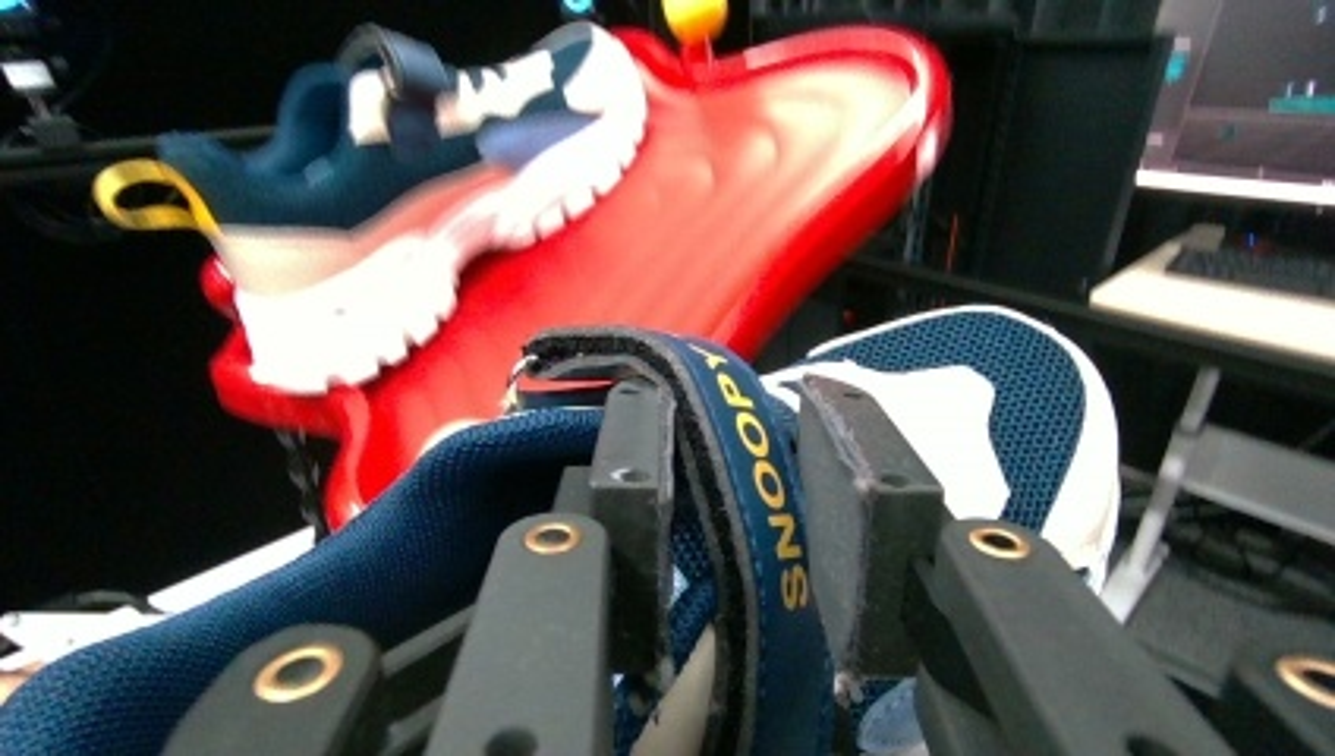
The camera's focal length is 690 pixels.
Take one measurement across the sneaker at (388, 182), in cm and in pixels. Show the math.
True size ≈ 20.1 cm
Endpoints: (235, 276), (619, 41)
Apparent size = sqrt((619 - 235)^2 + (276 - 41)^2) = 450 px
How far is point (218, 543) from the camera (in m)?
1.252
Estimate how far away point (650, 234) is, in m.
0.280
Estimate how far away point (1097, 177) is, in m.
1.168
